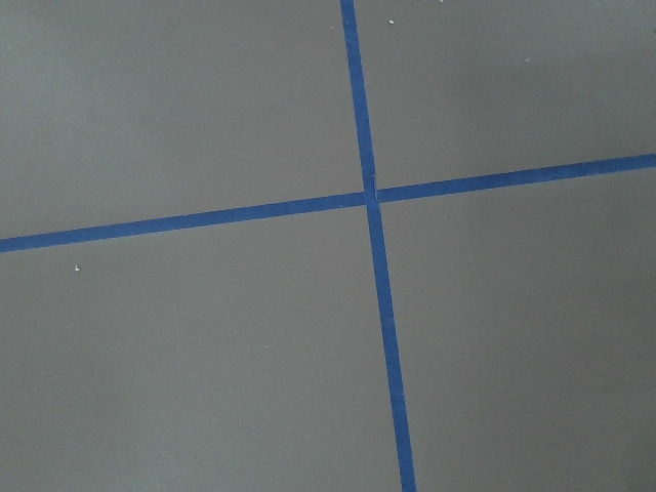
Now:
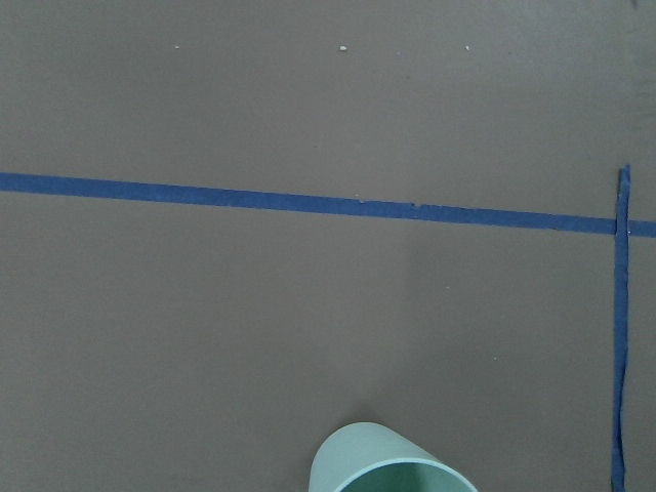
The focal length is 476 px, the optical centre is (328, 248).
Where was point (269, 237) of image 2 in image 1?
[612, 199]
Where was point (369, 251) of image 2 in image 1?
out of view
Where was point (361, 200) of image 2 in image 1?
out of view
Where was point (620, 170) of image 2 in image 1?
out of view
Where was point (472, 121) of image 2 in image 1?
out of view
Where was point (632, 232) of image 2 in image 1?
out of view
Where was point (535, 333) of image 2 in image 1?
out of view
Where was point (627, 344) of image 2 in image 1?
out of view
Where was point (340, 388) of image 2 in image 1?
out of view
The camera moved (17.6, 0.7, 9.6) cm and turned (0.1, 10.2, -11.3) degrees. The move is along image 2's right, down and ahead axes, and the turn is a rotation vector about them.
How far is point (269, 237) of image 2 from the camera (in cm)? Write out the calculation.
Same point in image 1: (612, 199)
Lens distortion: small
With the camera's turn undone = (612, 199) rotated by (-0.1, -10.2, 11.3) degrees = (511, 248)
Disparity in x = 511 - 269 = 242 px
Pixels from centre = 511 - 328 = 183 px
Depth = (focal length * move right - pixels from centre * move ahead) / disparity = (476 * 17.6 - 183 * 9.6) / 242 = (8377.6 - 1756.8) / 242 = 6620.8 / 242 = 27.4 cm
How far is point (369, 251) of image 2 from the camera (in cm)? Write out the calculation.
Same point in image 1: out of view, so can't triangulate
Depth ~ 27.8 cm
